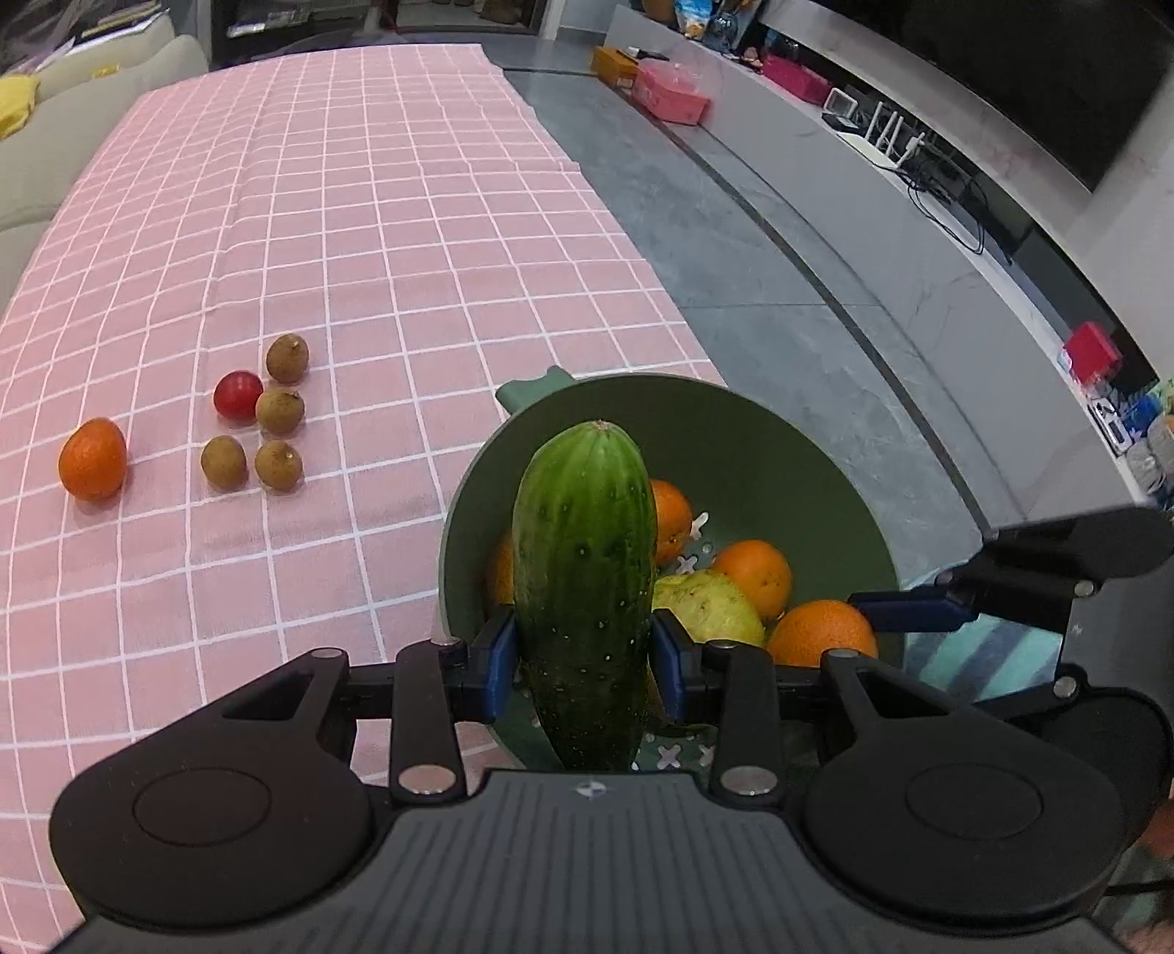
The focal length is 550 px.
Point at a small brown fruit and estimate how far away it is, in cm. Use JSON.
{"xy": [221, 461], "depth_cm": 23.4}
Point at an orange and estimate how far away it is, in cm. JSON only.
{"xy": [760, 571], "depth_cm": 25.0}
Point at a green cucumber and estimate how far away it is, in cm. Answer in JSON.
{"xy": [585, 511], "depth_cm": 11.0}
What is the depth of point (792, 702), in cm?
9.1
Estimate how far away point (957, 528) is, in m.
0.94
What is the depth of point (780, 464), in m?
0.26
